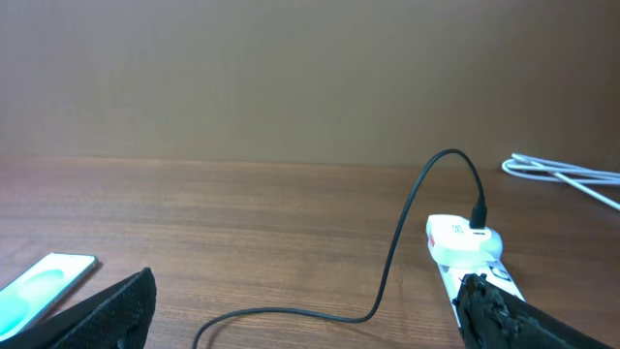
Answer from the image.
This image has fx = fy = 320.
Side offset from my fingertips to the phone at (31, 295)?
295mm to the left
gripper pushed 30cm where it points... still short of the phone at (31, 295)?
nope
